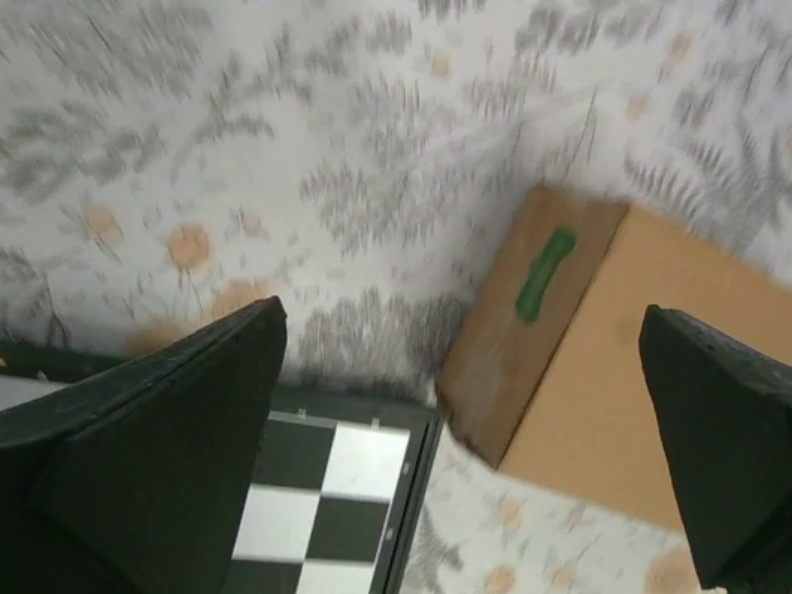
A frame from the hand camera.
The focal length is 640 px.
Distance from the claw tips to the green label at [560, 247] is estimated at 132 mm.
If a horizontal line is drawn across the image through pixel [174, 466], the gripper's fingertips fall above it.
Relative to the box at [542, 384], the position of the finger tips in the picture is higher.
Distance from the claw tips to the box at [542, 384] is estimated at 104 mm.
